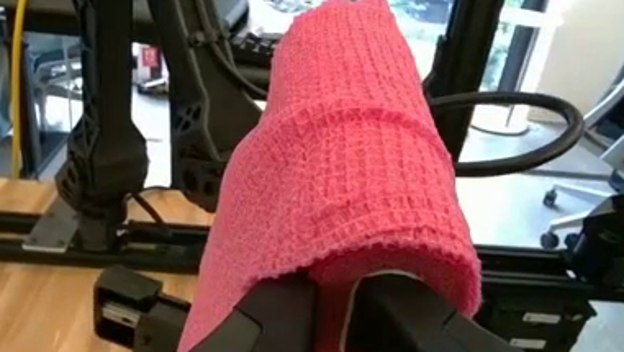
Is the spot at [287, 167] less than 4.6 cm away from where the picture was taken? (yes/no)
No
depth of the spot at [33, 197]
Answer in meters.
0.703 m
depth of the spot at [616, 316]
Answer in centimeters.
188.1 cm
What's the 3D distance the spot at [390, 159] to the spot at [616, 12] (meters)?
3.566 m
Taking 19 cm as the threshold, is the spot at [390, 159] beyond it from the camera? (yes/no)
No
